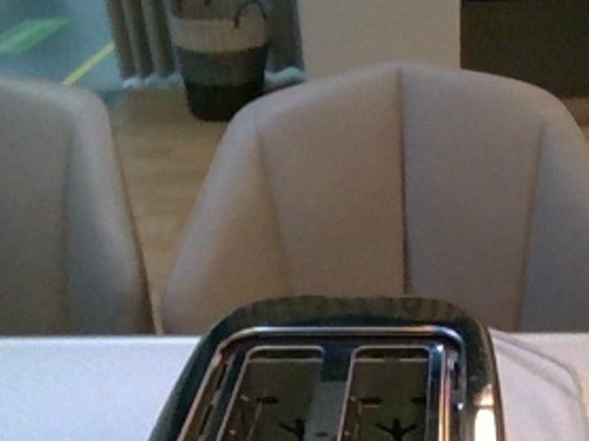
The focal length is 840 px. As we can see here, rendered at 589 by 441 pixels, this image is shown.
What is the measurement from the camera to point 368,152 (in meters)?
0.93

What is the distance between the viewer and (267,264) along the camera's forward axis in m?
0.91

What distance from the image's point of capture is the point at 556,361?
2.286 ft

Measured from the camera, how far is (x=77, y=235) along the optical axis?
95.9 centimetres

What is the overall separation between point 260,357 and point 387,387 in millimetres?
65

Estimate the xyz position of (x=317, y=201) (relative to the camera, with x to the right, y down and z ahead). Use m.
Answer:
(0.027, -0.019, 0.926)

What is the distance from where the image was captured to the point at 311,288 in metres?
0.93

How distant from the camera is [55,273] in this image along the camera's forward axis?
39.12 inches

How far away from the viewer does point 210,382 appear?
406mm

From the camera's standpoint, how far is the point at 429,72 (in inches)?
36.78

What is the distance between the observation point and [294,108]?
3.039 ft

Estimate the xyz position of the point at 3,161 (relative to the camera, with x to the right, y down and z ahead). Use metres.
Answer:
(-0.321, -0.062, 1.013)

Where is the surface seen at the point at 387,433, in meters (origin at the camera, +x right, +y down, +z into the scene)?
(0.047, 0.109, 0.421)

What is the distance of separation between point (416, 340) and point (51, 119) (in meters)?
0.68
